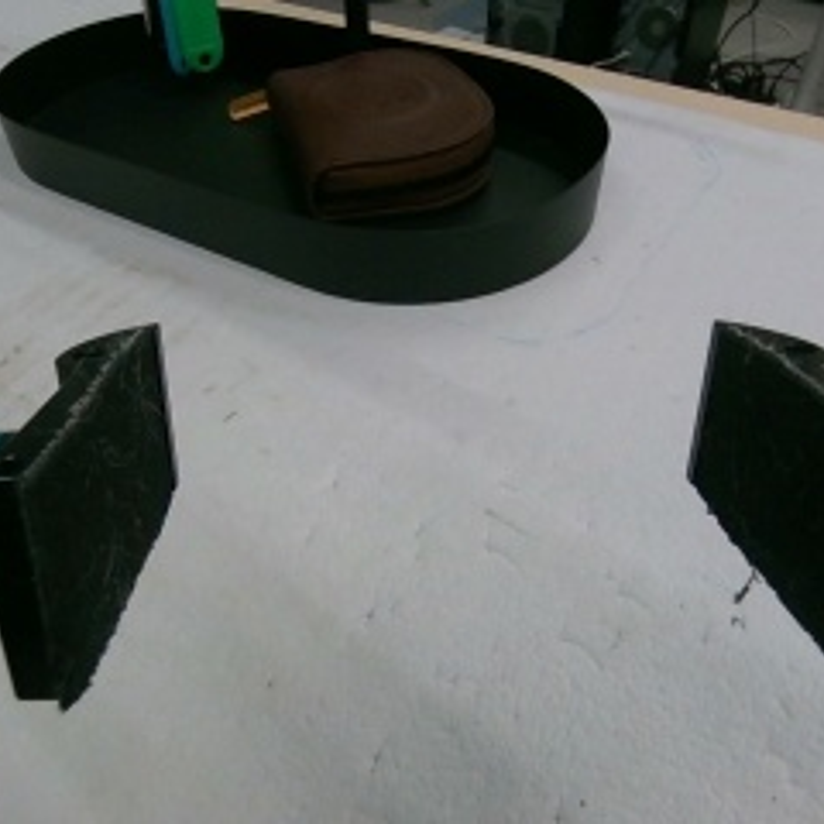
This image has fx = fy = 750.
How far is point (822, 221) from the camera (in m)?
0.288
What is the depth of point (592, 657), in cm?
16.8
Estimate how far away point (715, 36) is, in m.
1.614
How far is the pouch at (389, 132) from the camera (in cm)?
29.9
